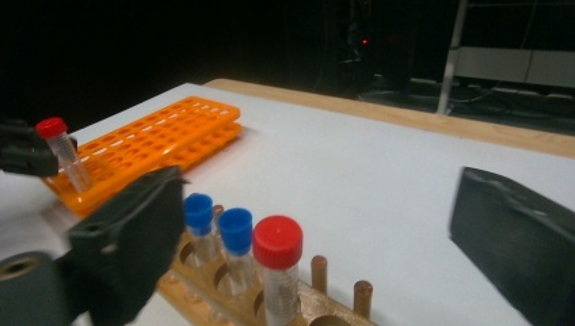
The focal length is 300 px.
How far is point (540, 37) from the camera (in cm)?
144.3
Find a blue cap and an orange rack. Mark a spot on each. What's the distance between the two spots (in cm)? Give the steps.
Blue cap: at (233, 222), depth ≈ 14.0 cm
Orange rack: at (178, 135), depth ≈ 38.7 cm
Difference across the image ≈ 13.4 cm
Depth difference = 38.7 − 14.0 = 24.7 cm
Total distance = √(difference across the image² + depth difference²) = √(13.4² + 24.7²) = 28.1 cm
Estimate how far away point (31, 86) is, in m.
0.896
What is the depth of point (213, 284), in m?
0.157
